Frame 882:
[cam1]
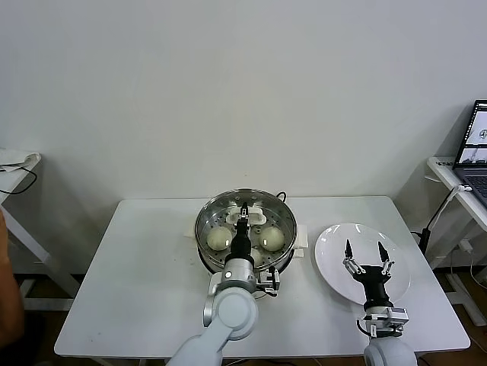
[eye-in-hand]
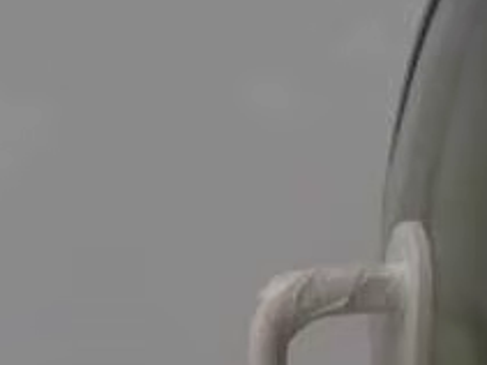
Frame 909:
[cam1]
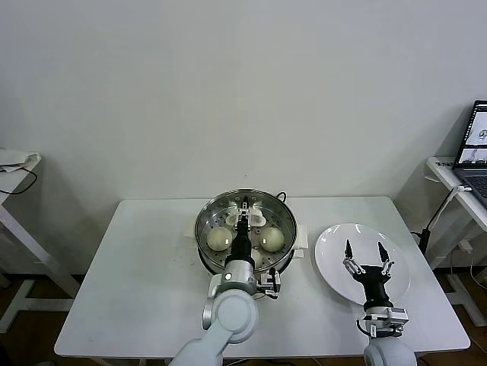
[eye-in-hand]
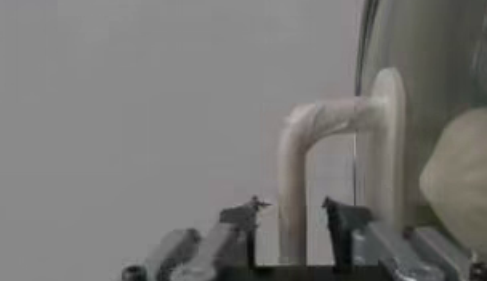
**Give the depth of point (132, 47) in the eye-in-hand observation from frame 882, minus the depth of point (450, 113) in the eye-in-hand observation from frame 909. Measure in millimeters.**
202 millimeters

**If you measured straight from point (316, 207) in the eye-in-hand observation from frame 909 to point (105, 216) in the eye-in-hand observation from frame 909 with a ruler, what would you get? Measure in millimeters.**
approx. 197 millimeters

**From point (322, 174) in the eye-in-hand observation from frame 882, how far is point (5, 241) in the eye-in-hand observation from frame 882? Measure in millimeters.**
approx. 207 millimeters

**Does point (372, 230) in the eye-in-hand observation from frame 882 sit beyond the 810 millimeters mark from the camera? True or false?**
false

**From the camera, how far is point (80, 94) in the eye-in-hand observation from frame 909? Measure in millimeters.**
approx. 486 millimeters

